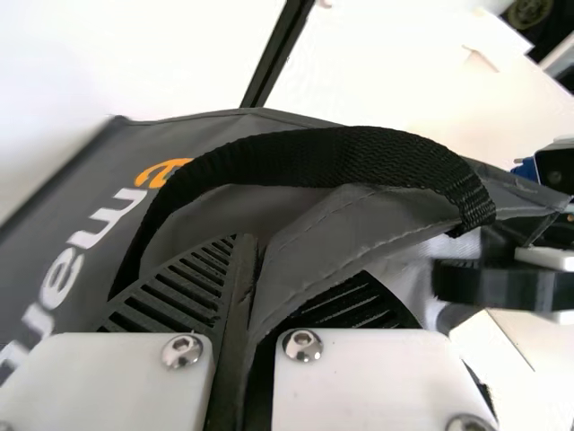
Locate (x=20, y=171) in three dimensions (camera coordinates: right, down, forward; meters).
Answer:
(-0.294, -0.043, 0.381)

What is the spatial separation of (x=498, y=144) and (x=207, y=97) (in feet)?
2.04

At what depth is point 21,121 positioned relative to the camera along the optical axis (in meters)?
0.34

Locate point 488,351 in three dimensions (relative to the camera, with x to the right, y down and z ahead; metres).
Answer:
(0.415, 0.291, 0.714)

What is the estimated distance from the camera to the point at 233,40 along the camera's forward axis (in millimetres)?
394

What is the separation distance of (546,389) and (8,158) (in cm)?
101.1

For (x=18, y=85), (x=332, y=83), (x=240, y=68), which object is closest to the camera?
(x=18, y=85)

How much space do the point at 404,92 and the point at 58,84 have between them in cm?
61.3

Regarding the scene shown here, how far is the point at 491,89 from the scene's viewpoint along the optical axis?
0.73 meters

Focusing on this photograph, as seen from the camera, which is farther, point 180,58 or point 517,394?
point 517,394

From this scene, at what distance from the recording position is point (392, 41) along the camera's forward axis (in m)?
0.57

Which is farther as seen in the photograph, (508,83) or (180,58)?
(508,83)

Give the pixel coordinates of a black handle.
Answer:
[332,157]

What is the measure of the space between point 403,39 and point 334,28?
0.18m

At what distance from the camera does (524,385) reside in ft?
2.32

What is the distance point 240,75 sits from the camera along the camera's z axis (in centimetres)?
44.2

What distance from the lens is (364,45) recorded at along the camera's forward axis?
0.53 metres

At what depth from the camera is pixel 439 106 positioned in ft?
2.66
